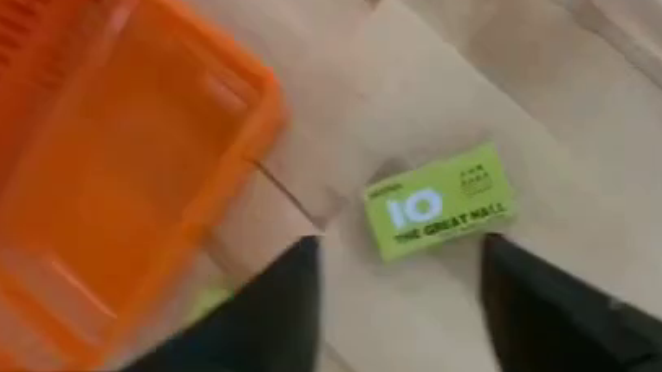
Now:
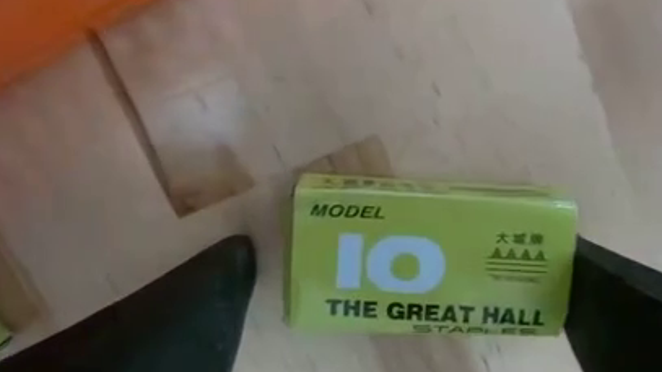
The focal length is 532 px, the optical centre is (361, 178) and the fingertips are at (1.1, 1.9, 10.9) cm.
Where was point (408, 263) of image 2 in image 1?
[424, 204]
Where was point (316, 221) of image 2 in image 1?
[376, 203]
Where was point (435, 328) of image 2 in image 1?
[452, 232]
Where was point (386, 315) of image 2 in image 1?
[425, 234]
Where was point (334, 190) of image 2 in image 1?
[378, 185]
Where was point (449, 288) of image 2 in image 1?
[448, 208]
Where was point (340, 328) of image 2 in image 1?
[406, 249]
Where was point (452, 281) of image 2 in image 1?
[448, 204]
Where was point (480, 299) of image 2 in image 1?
[466, 208]
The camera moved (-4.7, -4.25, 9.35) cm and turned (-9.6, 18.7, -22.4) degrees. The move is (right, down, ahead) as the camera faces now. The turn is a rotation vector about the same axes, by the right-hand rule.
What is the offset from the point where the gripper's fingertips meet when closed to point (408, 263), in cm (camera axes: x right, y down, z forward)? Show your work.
Same point in image 1: (424, 204)
Lens distortion: small
Corrected for the turn = (424, 204) rotated by (9.6, -18.7, 22.4) degrees = (255, 104)
Shift in y = 104 - 263 = -159 px
Pixels from centre = 104 - 178 = -74 px
Depth = (focal length * move down - pixels from centre * move ahead) / shift = (532 * (-4.25) - (-74) * 9.35) / (-159) = (-2261 - (-691.9)) / (-159) = -1569.1 / (-159) = 9.9 cm
Right of the camera = (x - centre x) * depth / focal length = (408 - 361) * 9.9 / 532 = 0.9 cm
Down from the camera = (y - centre y) * depth / focal length = (263 - 178) * 9.9 / 532 = 1.6 cm
From the fingertips = (right, down, depth) - fingertips = (0.9, 1.6, 9.9) - (1.1, 1.9, 10.9) = (-0.2, -0.3, -1.0) cm
Between the fingers? yes
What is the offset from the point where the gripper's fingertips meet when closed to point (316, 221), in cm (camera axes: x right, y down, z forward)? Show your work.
Same point in image 1: (376, 203)
Lens distortion: small
Corrected for the turn = (376, 203) rotated by (9.6, -18.7, 22.4) degrees = (208, 83)
Shift in y = 83 - 221 = -138 px
Pixels from centre = 83 - 178 = -95 px
Depth = (focal length * move down - pixels from centre * move ahead) / shift = (532 * (-4.25) - (-95) * 9.35) / (-138) = (-2261 - (-888.25)) / (-138) = -1372.75 / (-138) = 9.9 cm
Right of the camera = (x - centre x) * depth / focal length = (316 - 361) * 9.9 / 532 = -0.8 cm
Down from the camera = (y - centre y) * depth / focal length = (221 - 178) * 9.9 / 532 = 0.8 cm
From the fingertips = (right, down, depth) - fingertips = (-0.8, 0.8, 9.9) - (1.1, 1.9, 10.9) = (-1.9, -1.1, -1.0) cm
Between the fingers? maybe
